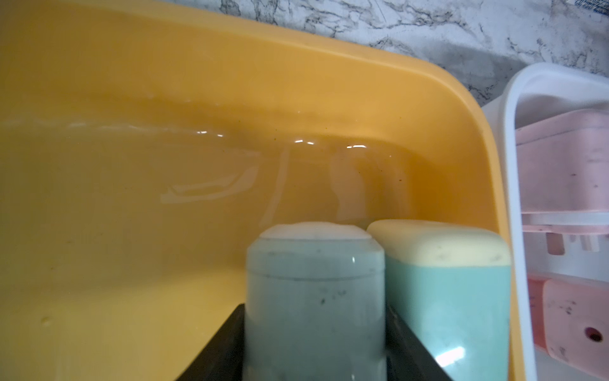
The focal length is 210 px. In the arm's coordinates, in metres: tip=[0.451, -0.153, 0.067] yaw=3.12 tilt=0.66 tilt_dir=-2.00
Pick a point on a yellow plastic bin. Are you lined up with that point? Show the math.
Yellow plastic bin: at (191, 127)
Spot straight below the gripper: (311, 314)
Offset right in the image ≈ -0.065 m
Offset up in the image ≈ 0.095 m
Image right, in the arm's axes = (cos(yaw), sin(yaw)) = (cos(3.12), sin(3.12)) = (-1.000, 0.022)
Image up, in the arm's axes = (-sin(yaw), cos(yaw)) = (-0.022, -1.000)
Move = offset right · image right + offset up · image up = -0.065 · (-1.000, 0.022) + 0.095 · (-0.022, -1.000) = (0.063, -0.096) m
New position = tip + move = (0.451, -0.153) + (0.063, -0.096) = (0.514, -0.249) m
Distance to move = √(0.063² + (-0.096)²) = 0.115 m
Lined up (within 0.02 m)? 0.115 ≥ 0.02, so no
